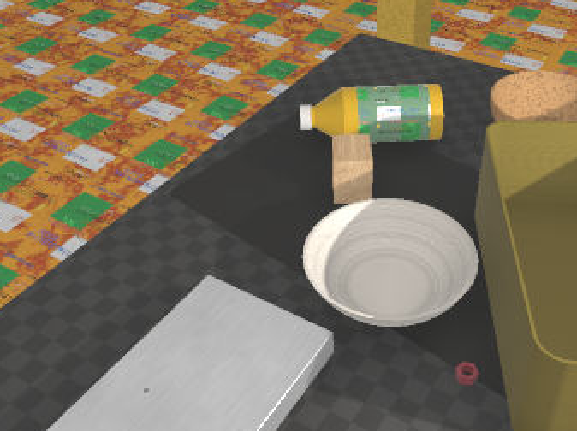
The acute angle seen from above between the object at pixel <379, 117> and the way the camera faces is 88°.
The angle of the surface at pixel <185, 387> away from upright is 90°.
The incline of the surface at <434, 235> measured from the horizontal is 54°.
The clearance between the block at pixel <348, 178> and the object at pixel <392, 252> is 5.0cm.
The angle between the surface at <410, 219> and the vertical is 32°.
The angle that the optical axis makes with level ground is 40°.
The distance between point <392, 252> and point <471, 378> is 16.2cm.
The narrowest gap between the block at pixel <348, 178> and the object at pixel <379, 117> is 4.2cm.
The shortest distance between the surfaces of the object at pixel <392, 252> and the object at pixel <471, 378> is 4.2cm.
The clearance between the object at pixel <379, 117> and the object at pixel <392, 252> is 14.3cm.
